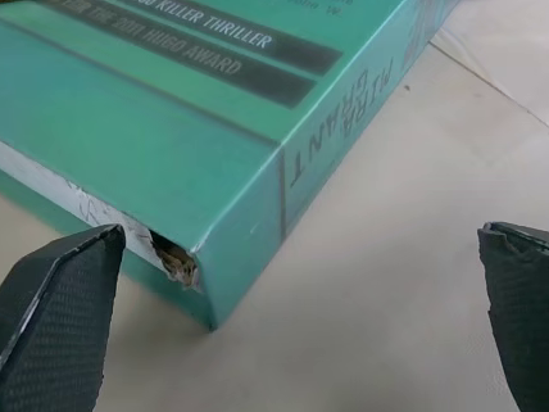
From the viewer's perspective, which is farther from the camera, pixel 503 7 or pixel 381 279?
pixel 503 7

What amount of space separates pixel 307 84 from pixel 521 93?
0.287ft

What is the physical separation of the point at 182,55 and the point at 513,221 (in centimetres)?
9.8

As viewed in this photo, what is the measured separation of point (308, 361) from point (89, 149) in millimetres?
67

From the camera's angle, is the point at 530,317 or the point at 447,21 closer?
the point at 530,317

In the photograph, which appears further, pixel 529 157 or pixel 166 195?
pixel 529 157

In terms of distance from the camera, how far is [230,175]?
0.340 feet

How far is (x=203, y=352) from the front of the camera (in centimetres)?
11.4

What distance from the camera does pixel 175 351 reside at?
114 mm

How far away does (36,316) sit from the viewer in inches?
2.57

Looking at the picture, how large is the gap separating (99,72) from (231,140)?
4.5 cm

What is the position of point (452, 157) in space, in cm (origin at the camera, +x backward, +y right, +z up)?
(-15.3, 5.3, 1.5)

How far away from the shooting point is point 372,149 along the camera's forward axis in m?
0.155

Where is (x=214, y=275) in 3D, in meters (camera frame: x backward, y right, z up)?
(-0.104, -0.012, -0.014)

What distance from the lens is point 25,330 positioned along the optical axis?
0.207 ft

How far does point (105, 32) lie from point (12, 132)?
44 mm

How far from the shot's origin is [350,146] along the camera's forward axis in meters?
0.154

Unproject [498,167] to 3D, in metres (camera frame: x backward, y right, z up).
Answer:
(-0.150, 0.065, 0.011)

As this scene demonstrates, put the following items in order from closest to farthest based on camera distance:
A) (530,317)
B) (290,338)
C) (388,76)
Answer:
(530,317) → (290,338) → (388,76)

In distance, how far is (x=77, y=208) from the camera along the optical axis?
115 millimetres

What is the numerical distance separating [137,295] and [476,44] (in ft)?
0.477

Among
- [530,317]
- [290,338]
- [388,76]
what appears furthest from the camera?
[388,76]

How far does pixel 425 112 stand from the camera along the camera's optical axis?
165 mm
